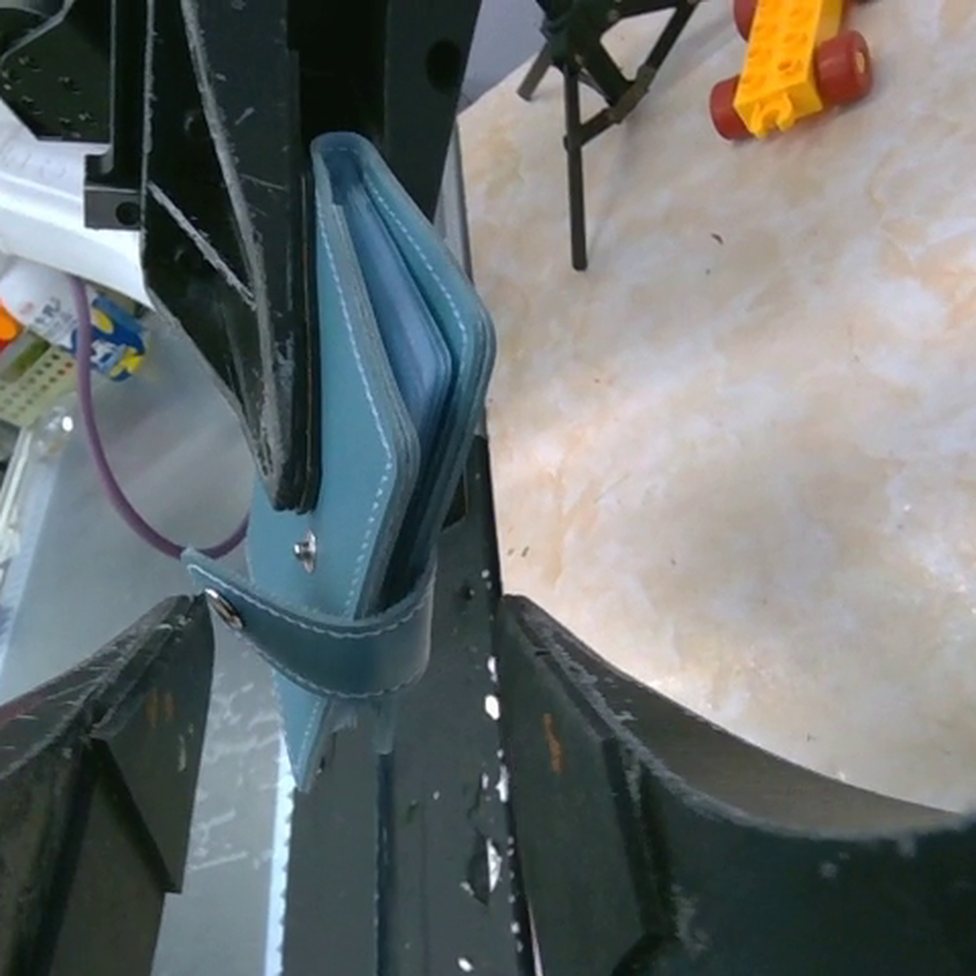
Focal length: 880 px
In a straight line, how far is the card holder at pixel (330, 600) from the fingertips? My estimate: 0.2 in.
